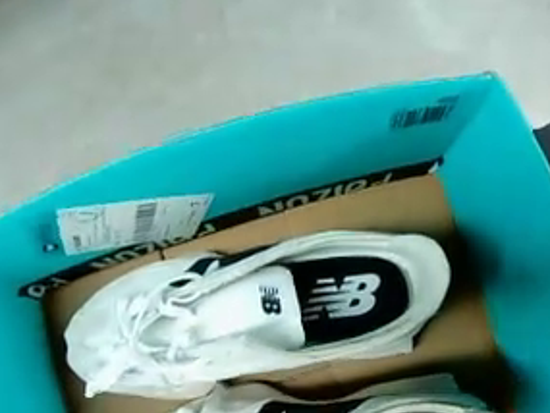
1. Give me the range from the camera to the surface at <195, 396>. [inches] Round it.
About 12 inches.
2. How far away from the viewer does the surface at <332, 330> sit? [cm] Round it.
About 27 centimetres.
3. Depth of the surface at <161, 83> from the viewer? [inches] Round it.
About 56 inches.
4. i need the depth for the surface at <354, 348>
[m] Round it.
About 0.23 metres.
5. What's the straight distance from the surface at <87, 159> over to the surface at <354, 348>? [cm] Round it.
About 136 centimetres.
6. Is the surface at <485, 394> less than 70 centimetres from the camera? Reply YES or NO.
YES.
